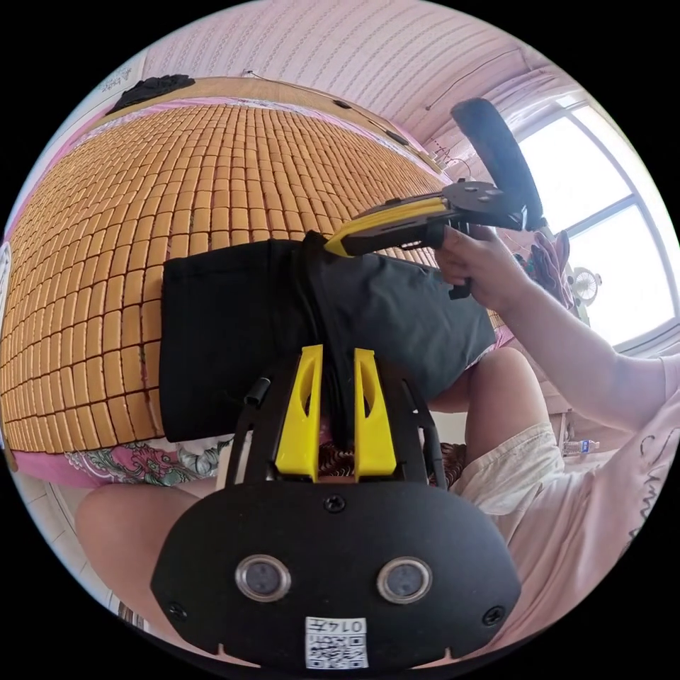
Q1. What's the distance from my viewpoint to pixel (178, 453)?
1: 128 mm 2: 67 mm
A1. 1: 128 mm

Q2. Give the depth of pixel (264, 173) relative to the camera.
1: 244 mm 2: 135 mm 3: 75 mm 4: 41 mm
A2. 1: 244 mm

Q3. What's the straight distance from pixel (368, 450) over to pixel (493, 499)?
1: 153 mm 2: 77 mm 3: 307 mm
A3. 3: 307 mm

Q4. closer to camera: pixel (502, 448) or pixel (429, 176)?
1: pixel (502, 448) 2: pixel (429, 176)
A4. 1: pixel (502, 448)

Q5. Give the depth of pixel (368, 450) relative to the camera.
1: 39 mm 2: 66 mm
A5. 2: 66 mm

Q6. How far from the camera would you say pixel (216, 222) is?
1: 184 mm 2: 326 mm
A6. 1: 184 mm

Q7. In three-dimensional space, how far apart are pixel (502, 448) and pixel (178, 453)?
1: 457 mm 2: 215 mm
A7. 1: 457 mm

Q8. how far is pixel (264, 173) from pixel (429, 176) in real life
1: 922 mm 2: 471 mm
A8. 1: 922 mm

